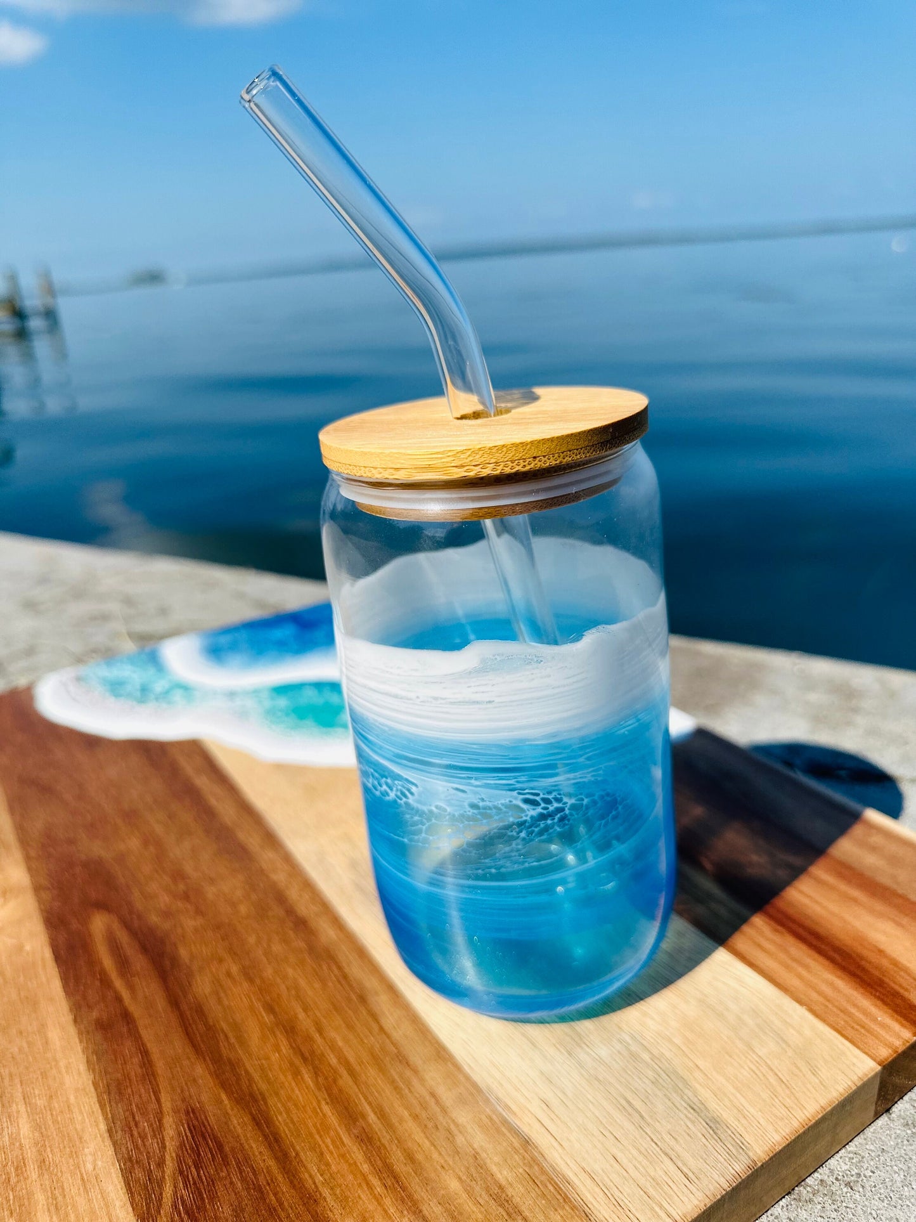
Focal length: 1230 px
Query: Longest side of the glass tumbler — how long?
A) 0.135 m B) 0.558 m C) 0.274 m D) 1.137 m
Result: A
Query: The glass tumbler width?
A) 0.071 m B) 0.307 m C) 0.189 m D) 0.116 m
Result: A
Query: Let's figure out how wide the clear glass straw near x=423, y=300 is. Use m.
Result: 0.009 m
